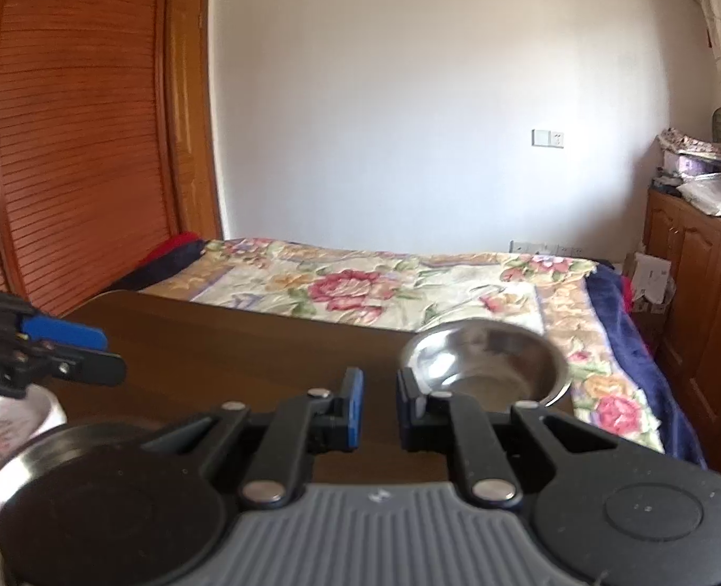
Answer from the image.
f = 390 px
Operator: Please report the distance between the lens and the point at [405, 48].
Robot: 67.4 in
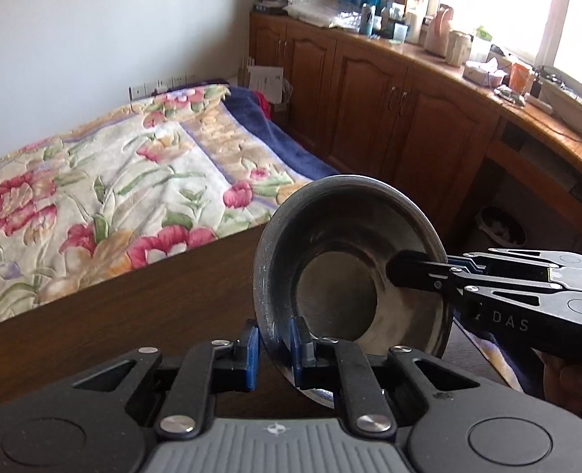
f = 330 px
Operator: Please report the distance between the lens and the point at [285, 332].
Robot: 6.2 in
